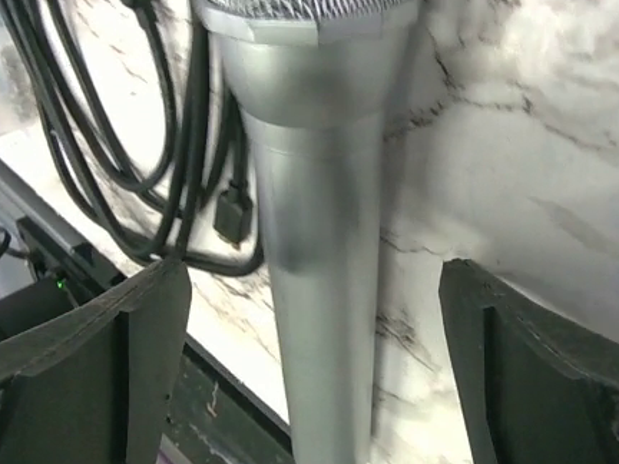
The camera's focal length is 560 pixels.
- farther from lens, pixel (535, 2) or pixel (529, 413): pixel (535, 2)
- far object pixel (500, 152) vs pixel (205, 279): pixel (205, 279)
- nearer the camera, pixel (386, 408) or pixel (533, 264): pixel (533, 264)
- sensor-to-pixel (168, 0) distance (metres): 0.205
